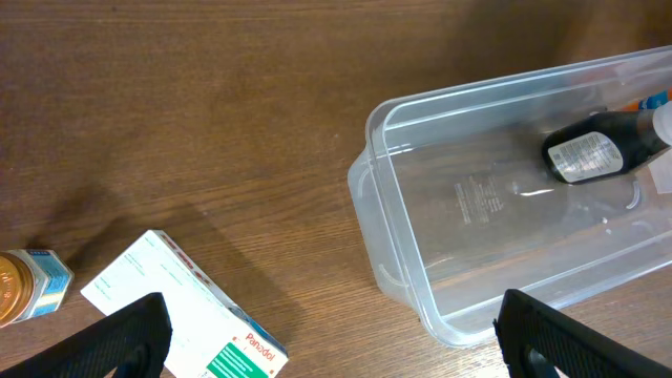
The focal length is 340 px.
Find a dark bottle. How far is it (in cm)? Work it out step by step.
Pixel: (601, 147)
Opposite edges: (603, 112), (617, 175)
Size in the image = sqrt((617 - 603)^2 + (175 - 112)^2) = 65 px
Actual size ≈ 4.9 cm
Depth = focal length * actual size / size in the image = 340 * 4.9 / 65 = 25.6 cm
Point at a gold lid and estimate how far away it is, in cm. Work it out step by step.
Pixel: (17, 287)
Opposite edges: (16, 257), (16, 317)
Size in the image = 317 - 257 = 60 px
Actual size ≈ 3.1 cm
Depth = focal length * actual size / size in the image = 340 * 3.1 / 60 = 17.6 cm
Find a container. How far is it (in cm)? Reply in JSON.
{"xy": [479, 229], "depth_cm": 29.1}
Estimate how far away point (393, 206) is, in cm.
17.7
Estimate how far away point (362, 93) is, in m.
0.292
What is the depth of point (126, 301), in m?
0.200
